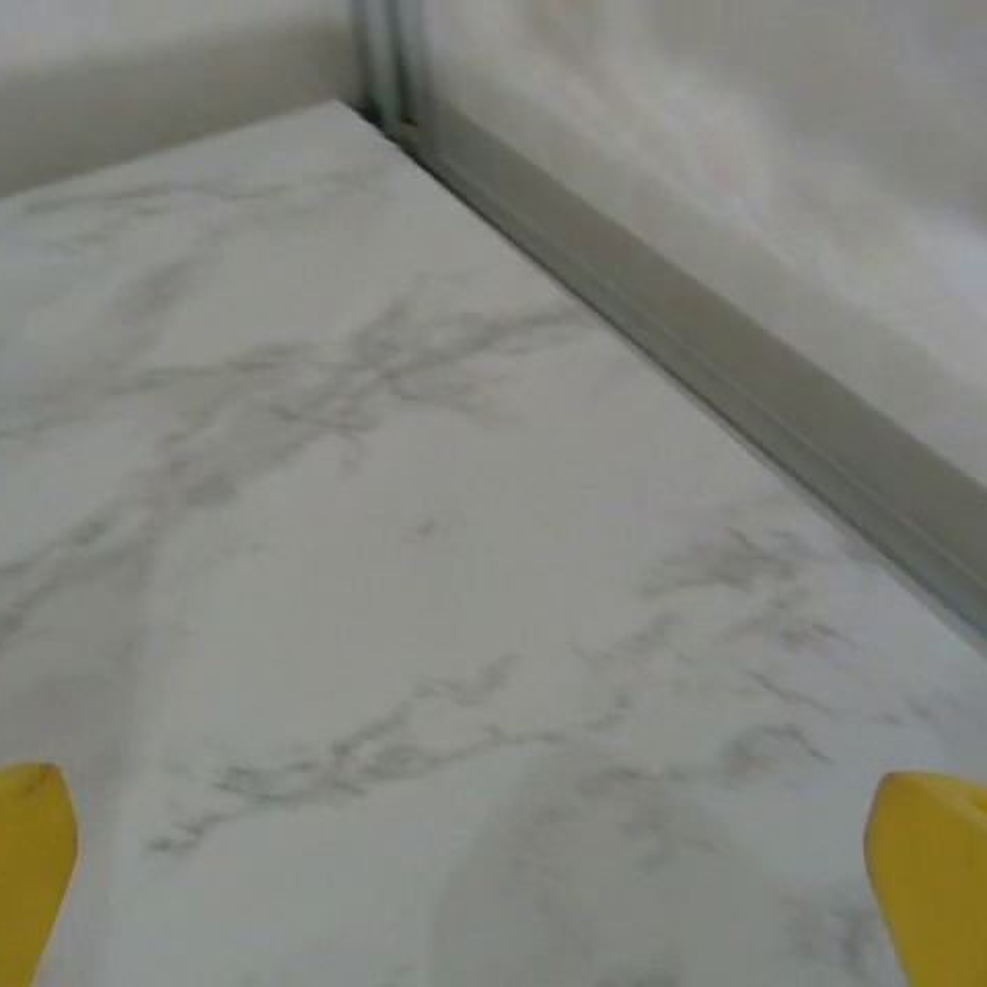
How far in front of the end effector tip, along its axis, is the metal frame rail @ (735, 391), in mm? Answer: 215 millimetres
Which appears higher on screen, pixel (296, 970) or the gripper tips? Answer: the gripper tips
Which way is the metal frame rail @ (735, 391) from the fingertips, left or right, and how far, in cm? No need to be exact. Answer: right by 9 centimetres
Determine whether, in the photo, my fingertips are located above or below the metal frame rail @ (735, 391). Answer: below
